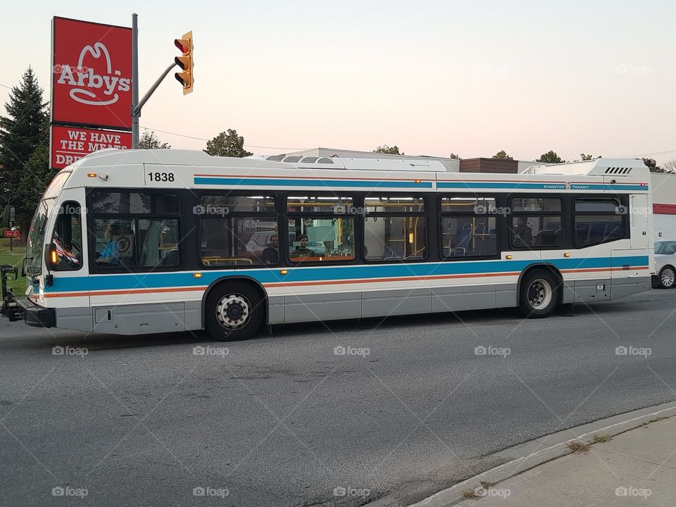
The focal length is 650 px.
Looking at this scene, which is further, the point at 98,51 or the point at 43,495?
the point at 98,51

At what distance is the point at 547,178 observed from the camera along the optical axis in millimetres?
13906

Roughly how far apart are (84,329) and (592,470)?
7590 millimetres

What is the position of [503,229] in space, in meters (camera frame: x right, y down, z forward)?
(3.40, -0.50, 13.34)

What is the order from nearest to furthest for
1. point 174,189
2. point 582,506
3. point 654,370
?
point 582,506 < point 654,370 < point 174,189

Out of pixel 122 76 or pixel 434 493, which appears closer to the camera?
pixel 434 493

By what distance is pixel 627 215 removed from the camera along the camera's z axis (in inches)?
577

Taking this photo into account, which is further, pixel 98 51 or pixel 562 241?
pixel 98 51

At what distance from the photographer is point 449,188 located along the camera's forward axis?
42.2 feet

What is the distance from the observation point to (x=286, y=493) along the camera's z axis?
4.80 meters

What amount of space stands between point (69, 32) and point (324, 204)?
46.3 ft

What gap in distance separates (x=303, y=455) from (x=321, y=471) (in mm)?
375

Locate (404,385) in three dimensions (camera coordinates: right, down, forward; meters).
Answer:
(0.81, 1.60, 7.90)

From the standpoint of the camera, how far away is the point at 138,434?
5.93 metres

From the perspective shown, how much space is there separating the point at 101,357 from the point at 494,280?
7.63 meters

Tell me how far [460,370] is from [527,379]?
2.96 feet

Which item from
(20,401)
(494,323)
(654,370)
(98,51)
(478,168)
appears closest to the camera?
(20,401)

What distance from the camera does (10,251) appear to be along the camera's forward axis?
49312 millimetres

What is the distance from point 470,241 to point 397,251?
5.58ft

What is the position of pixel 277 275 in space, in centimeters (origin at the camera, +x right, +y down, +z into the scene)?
(-105, 38, 1122)

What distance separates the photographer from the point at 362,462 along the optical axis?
5.40 metres

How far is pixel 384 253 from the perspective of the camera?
12211 mm

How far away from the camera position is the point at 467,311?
1470cm
